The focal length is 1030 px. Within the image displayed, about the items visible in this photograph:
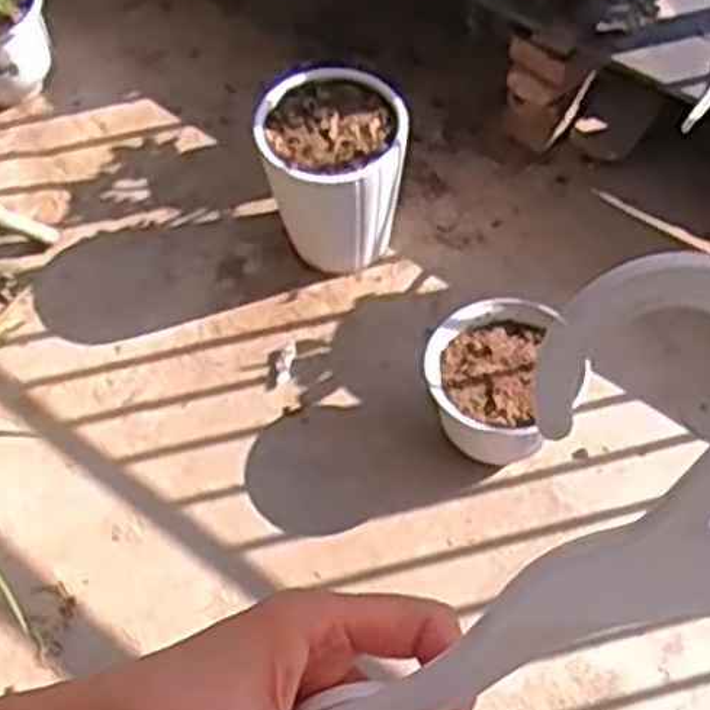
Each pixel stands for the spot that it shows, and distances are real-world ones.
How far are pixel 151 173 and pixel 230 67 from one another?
0.298 metres

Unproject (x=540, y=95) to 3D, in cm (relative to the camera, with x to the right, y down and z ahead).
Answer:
(34.0, -46.2, 196.2)

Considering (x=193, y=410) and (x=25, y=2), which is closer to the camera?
(x=193, y=410)

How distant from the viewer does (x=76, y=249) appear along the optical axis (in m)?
1.979

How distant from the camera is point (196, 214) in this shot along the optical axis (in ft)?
6.593

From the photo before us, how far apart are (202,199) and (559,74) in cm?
69.1

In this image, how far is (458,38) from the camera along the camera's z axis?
215.5 cm

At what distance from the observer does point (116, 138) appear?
213.1 cm

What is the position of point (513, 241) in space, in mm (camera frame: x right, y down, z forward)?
(295, -202, 1960)

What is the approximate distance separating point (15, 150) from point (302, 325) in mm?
720

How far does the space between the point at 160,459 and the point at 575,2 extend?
3.366ft

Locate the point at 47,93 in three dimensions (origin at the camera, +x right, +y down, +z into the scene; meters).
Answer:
(-0.627, -0.519, 2.220)

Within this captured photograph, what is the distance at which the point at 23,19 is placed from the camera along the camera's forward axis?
6.800 feet

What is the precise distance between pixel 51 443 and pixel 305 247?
1.905ft

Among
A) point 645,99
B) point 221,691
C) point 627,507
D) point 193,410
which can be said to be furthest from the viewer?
point 645,99

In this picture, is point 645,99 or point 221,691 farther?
point 645,99

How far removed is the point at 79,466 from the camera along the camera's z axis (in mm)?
1739

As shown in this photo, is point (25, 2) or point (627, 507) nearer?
point (627, 507)

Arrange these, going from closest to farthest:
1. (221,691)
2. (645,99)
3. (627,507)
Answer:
1. (221,691)
2. (627,507)
3. (645,99)

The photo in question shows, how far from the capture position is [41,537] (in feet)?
5.643

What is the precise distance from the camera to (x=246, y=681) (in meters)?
0.300

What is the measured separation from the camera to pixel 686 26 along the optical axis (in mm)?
1791

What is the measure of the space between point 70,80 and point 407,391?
1065 mm
